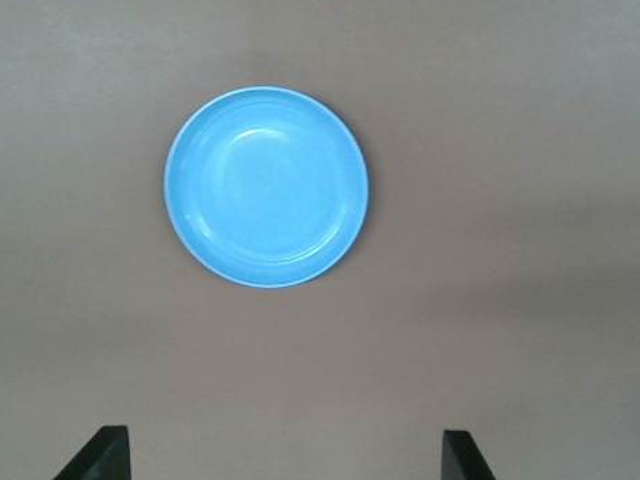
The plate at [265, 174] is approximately 201 mm in width.
